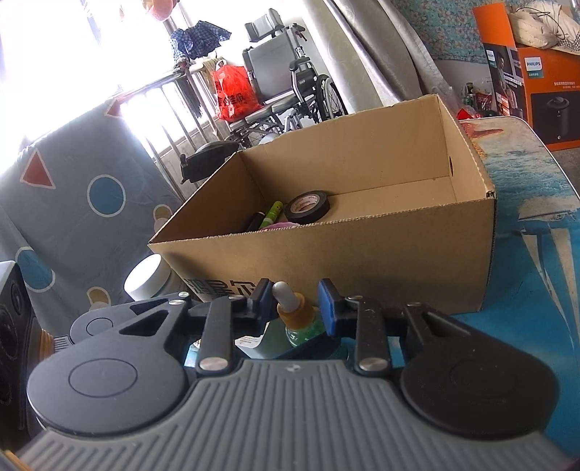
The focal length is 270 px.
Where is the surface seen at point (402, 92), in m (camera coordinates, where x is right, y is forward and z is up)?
(0.538, 1.166, 0.639)

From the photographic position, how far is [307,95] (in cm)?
143.1

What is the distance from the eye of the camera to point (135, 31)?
4.823 feet

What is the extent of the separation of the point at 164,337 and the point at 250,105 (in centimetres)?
155.4

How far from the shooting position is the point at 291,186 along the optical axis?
1.455 feet

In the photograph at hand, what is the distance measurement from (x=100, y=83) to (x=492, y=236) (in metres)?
2.06

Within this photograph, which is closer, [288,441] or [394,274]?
[288,441]

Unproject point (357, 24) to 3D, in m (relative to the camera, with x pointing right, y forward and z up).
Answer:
(0.287, 0.968, 0.886)

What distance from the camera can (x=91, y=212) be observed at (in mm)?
1089

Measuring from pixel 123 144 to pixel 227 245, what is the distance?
1461mm

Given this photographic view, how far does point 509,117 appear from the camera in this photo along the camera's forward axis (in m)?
0.39

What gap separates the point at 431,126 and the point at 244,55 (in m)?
1.88

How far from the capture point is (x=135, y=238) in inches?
51.49

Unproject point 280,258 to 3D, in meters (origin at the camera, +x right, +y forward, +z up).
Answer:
(-0.010, 0.209, -0.028)

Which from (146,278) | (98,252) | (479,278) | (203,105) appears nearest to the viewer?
(479,278)

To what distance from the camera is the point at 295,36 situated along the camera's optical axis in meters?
1.53

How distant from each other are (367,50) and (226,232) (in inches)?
45.37

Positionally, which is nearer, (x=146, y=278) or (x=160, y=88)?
(x=146, y=278)

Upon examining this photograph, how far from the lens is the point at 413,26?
53.57 inches

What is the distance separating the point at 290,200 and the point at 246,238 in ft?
0.79

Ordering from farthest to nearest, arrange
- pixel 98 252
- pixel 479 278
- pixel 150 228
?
pixel 150 228 > pixel 98 252 > pixel 479 278

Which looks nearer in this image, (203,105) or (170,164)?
(170,164)

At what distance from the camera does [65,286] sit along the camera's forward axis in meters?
0.91
